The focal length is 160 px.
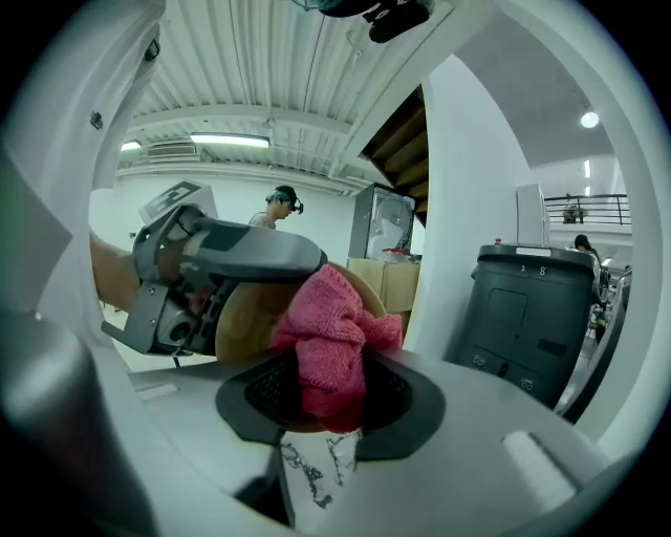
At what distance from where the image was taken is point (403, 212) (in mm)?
1637

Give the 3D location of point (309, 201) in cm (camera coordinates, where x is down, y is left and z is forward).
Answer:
(-137.6, 53.8, 326.2)

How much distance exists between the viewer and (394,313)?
0.80 metres

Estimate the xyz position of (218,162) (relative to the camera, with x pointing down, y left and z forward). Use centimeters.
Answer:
(-231.9, 261.0, 267.5)

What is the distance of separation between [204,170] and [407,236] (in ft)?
12.83

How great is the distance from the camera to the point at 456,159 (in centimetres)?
70.5

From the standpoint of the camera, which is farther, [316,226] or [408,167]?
[316,226]

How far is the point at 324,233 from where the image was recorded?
3365 millimetres

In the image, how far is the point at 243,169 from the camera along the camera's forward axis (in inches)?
101.46

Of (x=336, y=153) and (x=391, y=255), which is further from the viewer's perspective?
(x=336, y=153)

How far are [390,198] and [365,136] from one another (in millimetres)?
878

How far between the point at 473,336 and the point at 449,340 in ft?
1.19

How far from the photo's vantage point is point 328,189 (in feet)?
10.83

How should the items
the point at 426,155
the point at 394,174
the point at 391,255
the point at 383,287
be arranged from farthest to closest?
the point at 394,174
the point at 426,155
the point at 391,255
the point at 383,287

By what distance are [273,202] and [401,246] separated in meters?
1.34

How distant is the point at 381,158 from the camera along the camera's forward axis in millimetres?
2053

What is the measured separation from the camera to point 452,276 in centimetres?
75.3

